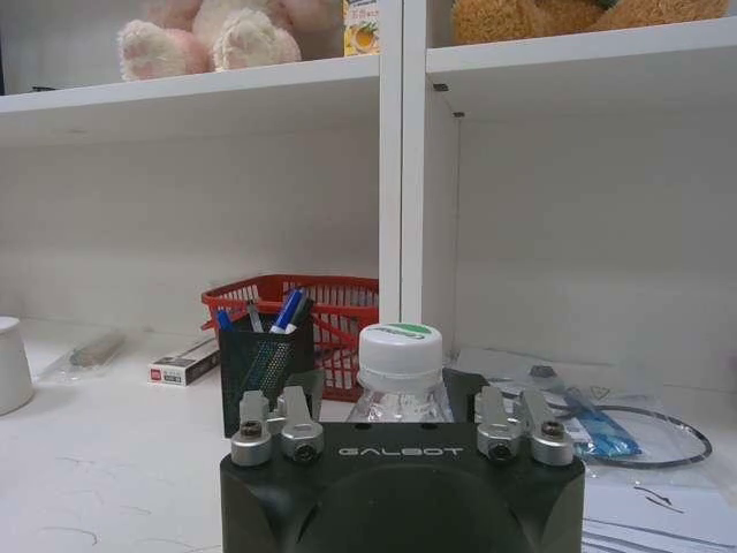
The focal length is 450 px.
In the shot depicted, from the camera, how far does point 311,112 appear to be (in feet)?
1.685

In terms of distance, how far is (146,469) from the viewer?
387 millimetres

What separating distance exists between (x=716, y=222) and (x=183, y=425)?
62.6 cm

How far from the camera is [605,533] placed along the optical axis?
0.964ft

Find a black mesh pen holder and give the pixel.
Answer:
(263, 369)

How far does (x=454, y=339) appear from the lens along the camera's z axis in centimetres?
62.8

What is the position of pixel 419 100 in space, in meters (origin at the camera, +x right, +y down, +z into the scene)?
(0.046, -0.144, 0.361)

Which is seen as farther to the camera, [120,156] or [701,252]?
[120,156]

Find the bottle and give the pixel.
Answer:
[399, 375]

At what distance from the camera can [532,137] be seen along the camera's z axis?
0.554 m

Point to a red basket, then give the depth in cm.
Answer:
(311, 309), 45.4 cm

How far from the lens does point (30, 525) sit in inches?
12.62

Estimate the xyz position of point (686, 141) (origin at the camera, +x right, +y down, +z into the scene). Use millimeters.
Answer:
(365, -156, 503)

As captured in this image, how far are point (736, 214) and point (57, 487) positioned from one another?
0.721 meters

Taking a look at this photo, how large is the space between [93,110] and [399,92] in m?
0.346

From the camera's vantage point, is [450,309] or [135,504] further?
[450,309]

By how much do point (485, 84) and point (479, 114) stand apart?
0.144 m

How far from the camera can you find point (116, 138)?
703mm

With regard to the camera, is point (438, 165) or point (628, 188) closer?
point (438, 165)

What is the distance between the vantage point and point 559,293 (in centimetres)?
57.5
